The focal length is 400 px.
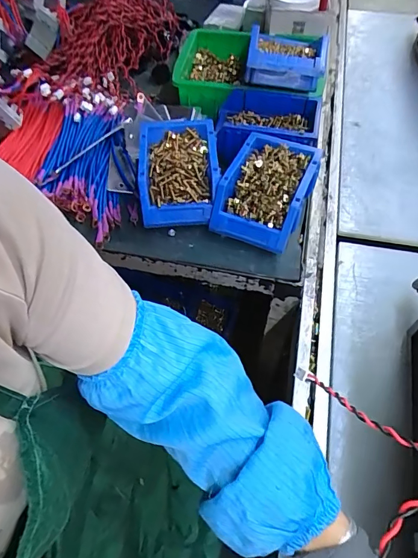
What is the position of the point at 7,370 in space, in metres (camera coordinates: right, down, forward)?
(-0.114, 0.052, 0.225)

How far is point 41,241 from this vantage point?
0.232 meters

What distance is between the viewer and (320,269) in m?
0.551

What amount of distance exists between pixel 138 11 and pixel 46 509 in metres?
0.754

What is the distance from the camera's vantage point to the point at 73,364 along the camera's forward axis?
0.275 meters

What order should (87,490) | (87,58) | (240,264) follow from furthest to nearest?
(87,58) → (240,264) → (87,490)

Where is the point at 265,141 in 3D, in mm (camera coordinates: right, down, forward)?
(78, -190, 551)

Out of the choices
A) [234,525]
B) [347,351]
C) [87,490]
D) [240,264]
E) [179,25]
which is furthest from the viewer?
[179,25]

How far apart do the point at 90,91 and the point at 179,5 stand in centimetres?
34.4

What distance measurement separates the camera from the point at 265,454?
0.302 m

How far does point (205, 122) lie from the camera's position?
564mm

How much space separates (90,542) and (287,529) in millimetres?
261

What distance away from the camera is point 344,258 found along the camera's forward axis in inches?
21.77

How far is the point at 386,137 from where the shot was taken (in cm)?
67.3

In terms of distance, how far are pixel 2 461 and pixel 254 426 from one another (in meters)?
0.177

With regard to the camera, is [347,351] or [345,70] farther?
[345,70]

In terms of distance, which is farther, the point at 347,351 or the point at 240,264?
the point at 240,264

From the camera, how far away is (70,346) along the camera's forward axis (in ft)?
0.878

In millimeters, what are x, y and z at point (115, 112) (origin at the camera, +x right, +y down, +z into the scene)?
(-152, -272, 650)

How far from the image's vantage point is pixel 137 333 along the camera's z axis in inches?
11.64

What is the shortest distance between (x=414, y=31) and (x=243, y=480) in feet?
3.123

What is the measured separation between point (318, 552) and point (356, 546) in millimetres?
28

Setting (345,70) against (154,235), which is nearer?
(154,235)
